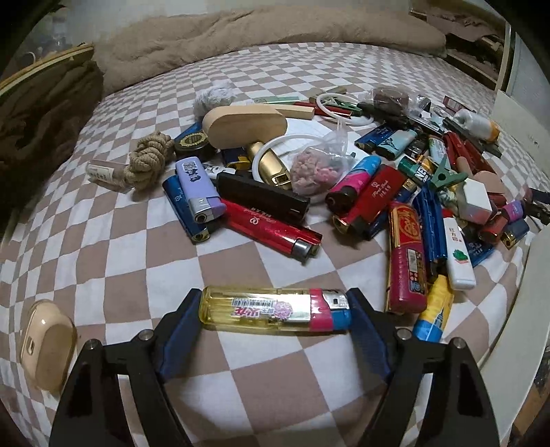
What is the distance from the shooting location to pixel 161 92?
361 mm

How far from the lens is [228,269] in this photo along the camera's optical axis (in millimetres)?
126

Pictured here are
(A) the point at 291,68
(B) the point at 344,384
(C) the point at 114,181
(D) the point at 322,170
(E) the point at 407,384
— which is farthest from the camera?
(A) the point at 291,68

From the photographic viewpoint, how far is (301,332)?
0.332ft

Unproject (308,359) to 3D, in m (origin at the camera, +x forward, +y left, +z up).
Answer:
(0.092, -0.018, -0.062)

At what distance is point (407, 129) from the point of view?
19.6 centimetres

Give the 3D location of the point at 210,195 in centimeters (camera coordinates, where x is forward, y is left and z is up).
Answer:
(14.0, 4.3, 2.8)

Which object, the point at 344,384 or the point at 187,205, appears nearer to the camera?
the point at 344,384

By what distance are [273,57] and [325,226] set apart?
1.868ft

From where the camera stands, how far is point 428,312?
92mm

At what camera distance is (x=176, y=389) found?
81 millimetres

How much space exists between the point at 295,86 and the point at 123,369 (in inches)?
15.98

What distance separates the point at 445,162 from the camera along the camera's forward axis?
129mm

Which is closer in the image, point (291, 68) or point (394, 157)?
point (394, 157)

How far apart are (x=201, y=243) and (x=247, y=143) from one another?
112 millimetres

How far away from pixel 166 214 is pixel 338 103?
0.258 meters

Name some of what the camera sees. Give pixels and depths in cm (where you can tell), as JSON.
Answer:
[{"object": "beige earbud case", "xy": [46, 347]}, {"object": "lilac lighter", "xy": [197, 187], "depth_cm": 14.4}, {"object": "knotted rope", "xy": [148, 159]}, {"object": "checkered bedsheet", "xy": [137, 248], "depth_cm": 13.5}, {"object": "red lighter", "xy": [271, 228], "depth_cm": 13.3}, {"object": "yellow transparent lighter", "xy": [275, 311]}]

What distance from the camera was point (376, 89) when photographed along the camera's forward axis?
19.8 centimetres
